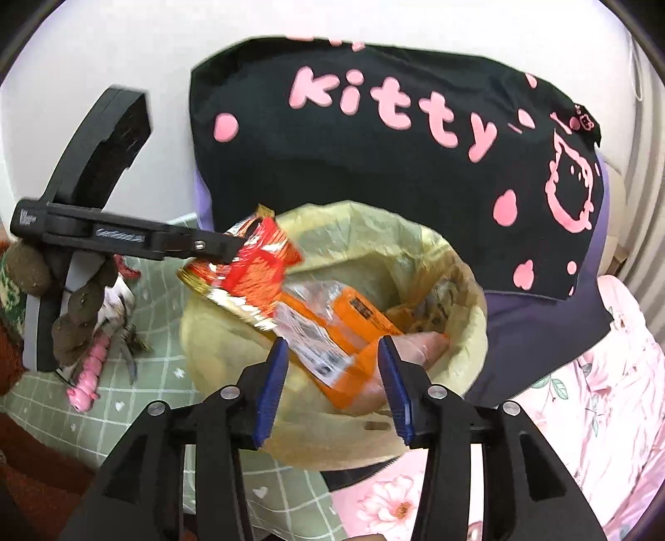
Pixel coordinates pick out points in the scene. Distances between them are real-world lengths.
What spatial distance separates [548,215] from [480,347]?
0.45 metres

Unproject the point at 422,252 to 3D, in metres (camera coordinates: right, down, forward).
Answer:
(0.076, -0.023, 0.209)

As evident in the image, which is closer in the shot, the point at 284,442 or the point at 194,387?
the point at 284,442

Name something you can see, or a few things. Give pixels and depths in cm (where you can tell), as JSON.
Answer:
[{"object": "orange wrapper", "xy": [345, 333]}, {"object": "pink toy", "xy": [87, 375]}, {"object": "green mat", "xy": [146, 383], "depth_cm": 24.3}, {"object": "yellow bag", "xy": [416, 237], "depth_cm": 21.3}, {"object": "red snack wrapper", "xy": [258, 266], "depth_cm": 18.1}]

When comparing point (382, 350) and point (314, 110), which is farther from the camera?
point (314, 110)

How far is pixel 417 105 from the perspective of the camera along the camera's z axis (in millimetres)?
251

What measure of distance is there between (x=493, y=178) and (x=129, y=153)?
43.5 cm

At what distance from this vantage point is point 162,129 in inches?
11.28

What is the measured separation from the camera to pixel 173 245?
12.4 cm

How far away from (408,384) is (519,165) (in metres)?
0.41

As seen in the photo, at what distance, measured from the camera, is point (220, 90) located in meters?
0.24

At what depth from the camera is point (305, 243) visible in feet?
0.81

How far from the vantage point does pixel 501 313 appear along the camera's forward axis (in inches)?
18.60

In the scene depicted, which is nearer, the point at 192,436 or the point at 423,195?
the point at 192,436

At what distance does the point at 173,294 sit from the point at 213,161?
0.614 ft

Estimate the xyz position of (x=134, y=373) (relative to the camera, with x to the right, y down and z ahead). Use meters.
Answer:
(-0.264, 0.124, 0.251)

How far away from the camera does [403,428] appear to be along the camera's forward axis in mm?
69

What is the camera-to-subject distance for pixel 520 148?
0.936 feet
